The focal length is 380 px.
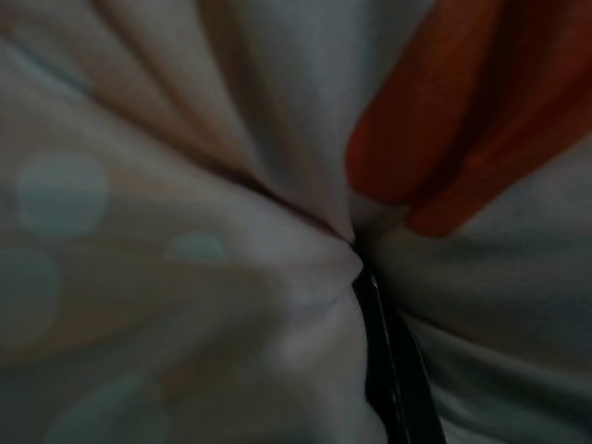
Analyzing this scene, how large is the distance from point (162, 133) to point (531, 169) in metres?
0.06

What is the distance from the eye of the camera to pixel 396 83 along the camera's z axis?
0.189 feet

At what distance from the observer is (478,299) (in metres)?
0.07

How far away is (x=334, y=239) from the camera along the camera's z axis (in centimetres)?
7.8

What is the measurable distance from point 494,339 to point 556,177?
3.2cm

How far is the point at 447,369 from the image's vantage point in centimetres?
8.2

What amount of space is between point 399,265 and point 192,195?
4.3cm

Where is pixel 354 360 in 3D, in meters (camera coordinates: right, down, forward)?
(0.010, 0.026, 0.069)

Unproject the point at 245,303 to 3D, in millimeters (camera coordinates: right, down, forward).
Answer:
(-9, 14, 65)

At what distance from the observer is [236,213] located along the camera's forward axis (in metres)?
0.07

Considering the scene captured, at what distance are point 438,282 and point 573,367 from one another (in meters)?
0.03

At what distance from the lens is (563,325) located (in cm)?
6.2

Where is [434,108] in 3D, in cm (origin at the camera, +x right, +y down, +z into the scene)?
(2.2, -1.8, 6.0)

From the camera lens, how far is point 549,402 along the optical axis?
0.07m

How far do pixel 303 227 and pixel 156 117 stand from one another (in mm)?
32

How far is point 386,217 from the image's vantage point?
77 millimetres

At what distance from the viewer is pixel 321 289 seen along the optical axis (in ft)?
0.23
